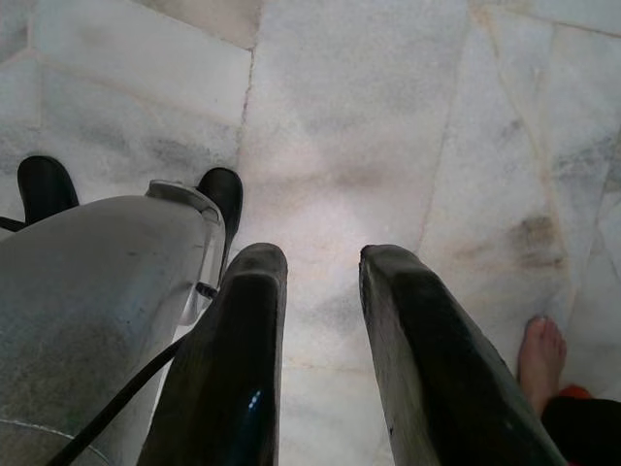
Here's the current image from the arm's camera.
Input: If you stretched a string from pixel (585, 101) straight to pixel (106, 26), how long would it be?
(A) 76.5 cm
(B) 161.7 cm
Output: (A)
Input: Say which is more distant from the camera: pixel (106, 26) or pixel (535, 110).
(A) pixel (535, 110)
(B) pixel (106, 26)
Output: (A)
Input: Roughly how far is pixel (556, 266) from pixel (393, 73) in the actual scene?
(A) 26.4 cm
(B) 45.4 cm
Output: (B)
